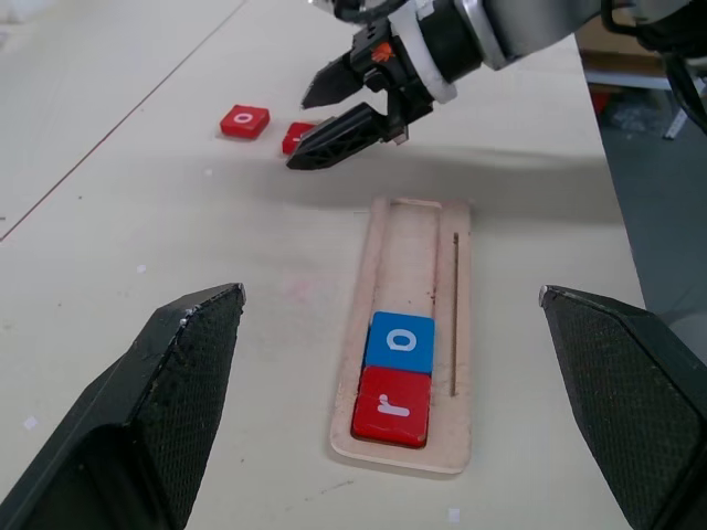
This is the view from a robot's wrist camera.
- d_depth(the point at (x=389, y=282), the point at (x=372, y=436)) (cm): 5.6
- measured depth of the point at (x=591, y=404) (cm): 8.3
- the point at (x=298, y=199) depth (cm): 28.4
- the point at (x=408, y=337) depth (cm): 20.9
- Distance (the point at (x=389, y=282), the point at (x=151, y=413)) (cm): 18.4
